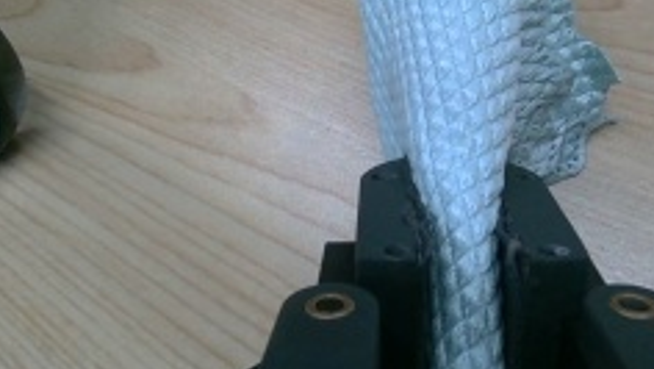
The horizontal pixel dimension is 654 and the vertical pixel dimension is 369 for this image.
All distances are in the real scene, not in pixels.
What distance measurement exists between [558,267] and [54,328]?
0.11 meters

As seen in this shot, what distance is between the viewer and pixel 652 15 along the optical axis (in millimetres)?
116

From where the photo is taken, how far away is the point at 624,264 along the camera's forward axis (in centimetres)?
10.1

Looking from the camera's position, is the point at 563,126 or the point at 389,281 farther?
the point at 563,126

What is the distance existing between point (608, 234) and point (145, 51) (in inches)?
4.72

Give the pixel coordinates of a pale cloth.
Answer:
(478,81)

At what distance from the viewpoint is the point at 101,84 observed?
0.528 ft

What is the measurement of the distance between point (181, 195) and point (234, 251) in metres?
0.02

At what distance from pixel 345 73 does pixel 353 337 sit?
3.26 inches

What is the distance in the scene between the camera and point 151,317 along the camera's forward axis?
0.13 meters

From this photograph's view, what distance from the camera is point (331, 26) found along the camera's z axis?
0.14m

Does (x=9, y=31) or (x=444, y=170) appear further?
(x=9, y=31)

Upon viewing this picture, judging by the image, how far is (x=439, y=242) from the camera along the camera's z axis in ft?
0.27

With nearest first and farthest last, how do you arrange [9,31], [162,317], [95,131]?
1. [162,317]
2. [95,131]
3. [9,31]

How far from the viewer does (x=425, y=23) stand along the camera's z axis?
91 millimetres

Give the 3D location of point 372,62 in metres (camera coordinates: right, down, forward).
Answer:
(0.008, -0.021, 0.104)

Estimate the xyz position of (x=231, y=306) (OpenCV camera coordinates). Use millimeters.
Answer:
(-19, 24, 124)

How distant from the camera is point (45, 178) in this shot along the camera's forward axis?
0.15 metres
